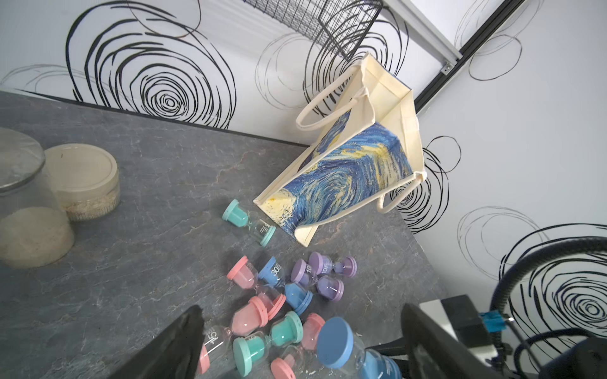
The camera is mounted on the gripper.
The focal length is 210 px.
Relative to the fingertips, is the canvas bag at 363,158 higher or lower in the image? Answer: higher
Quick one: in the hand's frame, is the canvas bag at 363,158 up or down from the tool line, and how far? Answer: 0.035 m down
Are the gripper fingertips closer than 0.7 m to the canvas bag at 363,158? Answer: yes
